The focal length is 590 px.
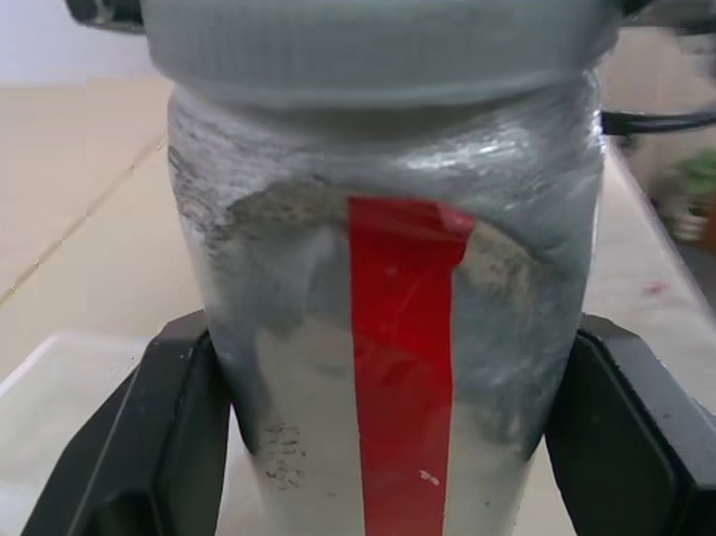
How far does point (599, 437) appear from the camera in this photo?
0.075 metres

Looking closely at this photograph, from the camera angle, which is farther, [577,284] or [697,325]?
[697,325]

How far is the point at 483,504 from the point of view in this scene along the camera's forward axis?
0.281ft

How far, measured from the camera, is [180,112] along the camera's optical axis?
0.208ft

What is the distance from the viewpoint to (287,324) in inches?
2.59

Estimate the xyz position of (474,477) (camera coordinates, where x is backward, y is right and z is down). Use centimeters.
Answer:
(-8.0, 1.6, 2.9)

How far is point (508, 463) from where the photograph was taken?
82 millimetres

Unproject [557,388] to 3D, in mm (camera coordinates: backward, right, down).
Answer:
(-82, 28, 17)

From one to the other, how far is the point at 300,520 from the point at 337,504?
0.010 meters

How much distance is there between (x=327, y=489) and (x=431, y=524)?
0.66 inches

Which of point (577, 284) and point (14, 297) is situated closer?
point (577, 284)

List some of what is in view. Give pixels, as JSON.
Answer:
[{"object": "translucent box", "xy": [27, 429]}, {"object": "clear jar", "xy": [280, 377]}]

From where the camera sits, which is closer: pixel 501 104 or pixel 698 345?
pixel 501 104

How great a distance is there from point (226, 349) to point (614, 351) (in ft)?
0.165

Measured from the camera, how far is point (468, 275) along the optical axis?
6.2cm

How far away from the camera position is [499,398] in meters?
0.072

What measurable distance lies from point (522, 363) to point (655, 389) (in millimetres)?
17

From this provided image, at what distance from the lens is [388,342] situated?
0.065 metres
